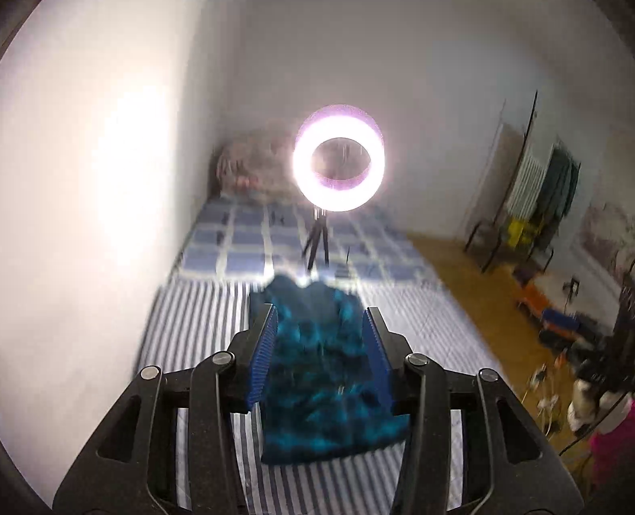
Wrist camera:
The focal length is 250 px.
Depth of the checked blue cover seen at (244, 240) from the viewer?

36.7 in.

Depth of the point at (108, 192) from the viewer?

10.9 in.

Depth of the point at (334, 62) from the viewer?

50.4 in.

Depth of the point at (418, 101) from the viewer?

59.3 in.

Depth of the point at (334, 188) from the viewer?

28.2 in.

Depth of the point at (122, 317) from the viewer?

14.1 in.

